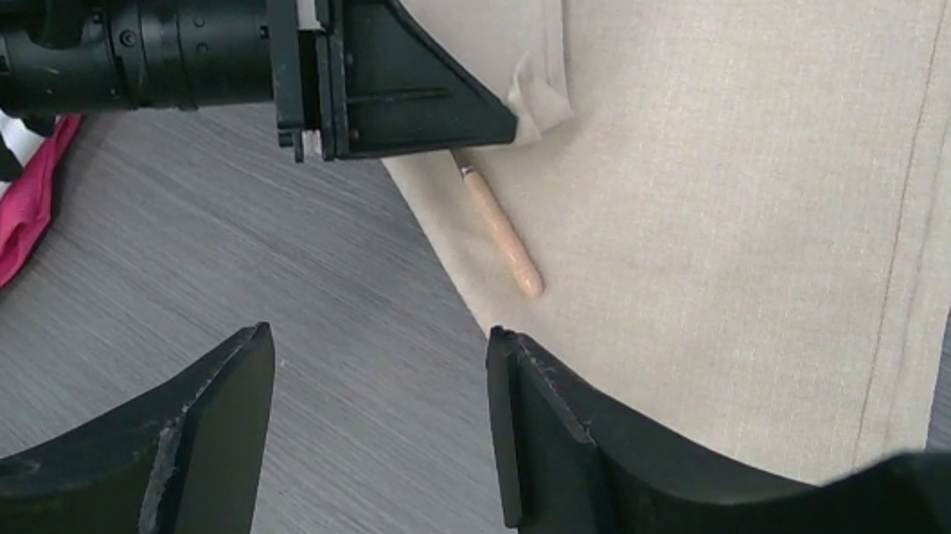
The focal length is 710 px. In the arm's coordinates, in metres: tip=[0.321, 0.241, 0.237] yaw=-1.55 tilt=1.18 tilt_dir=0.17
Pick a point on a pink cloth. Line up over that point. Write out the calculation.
Pink cloth: at (22, 216)
Going straight down, the gripper lands at: (539, 416)
Gap right in the picture ≈ -0.321 m
Gap up in the picture ≈ 0.129 m
Picture right, in the arm's axes = (cos(yaw), sin(yaw)) = (cos(-1.55), sin(-1.55)) = (0.021, -1.000)
Picture up, in the arm's axes = (-sin(yaw), cos(yaw)) = (1.000, 0.021)
Move = gap right * picture right + gap up * picture up = -0.321 * (0.021, -1.000) + 0.129 * (1.000, 0.021) = (0.122, 0.324) m
Target = tip + move = (0.321, 0.241) + (0.122, 0.324) = (0.443, 0.565) m
Distance to move = sqrt(0.122^2 + 0.324^2) = 0.346 m
Already lined up (within 0.02 m)? 0.346 >= 0.02, so no
